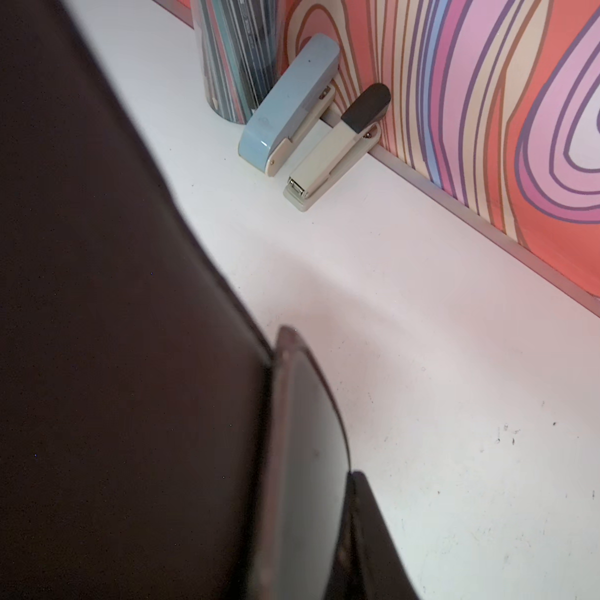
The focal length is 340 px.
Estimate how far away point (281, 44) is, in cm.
34.6
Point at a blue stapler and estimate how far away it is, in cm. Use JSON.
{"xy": [300, 96], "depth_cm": 35.4}
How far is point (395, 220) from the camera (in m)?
0.398
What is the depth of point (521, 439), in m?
0.353
